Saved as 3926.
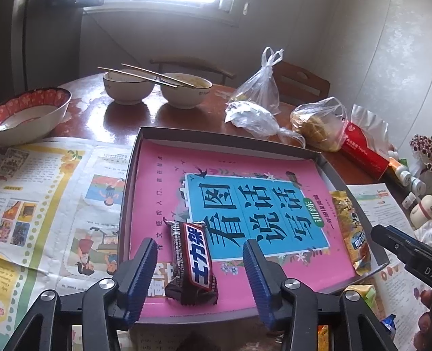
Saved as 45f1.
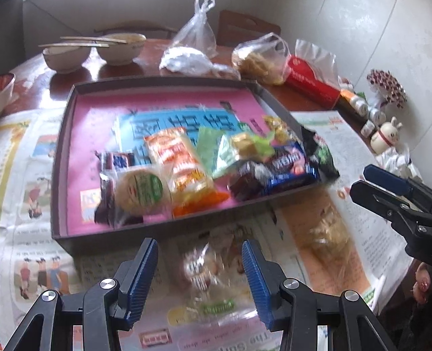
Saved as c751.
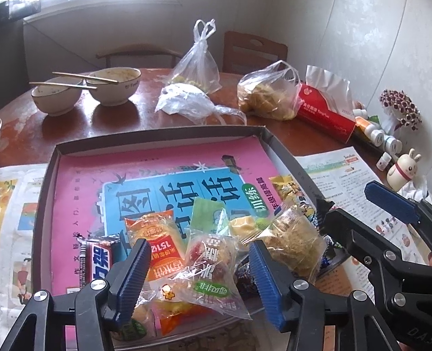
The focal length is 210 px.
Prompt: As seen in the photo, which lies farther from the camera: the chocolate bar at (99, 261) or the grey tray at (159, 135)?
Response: I think the grey tray.

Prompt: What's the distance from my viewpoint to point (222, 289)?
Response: That's 4.5 inches.

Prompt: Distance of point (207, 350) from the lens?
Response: 5.0 inches or so.

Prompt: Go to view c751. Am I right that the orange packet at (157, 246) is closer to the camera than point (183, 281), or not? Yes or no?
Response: No.

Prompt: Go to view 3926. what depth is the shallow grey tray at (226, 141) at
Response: Somewhere near 11.8 inches.

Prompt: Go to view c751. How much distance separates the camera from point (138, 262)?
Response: Estimated at 3.6 inches.

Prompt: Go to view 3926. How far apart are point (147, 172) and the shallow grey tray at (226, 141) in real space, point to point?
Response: The distance is about 4.9 inches.

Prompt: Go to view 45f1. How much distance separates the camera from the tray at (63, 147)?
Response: 6.7 inches from the camera.

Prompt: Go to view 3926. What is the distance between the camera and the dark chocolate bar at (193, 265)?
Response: The dark chocolate bar at (193, 265) sits about 5.7 inches away.

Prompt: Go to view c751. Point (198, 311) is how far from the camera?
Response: Roughly 5.1 inches from the viewpoint.

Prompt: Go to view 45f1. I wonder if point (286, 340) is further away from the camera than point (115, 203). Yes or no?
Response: No.

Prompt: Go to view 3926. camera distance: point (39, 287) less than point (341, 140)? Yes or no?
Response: Yes.

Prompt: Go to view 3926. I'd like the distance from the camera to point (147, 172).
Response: Looks like 9.1 inches.

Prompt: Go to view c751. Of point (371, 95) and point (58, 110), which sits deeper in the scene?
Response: I think point (371, 95).

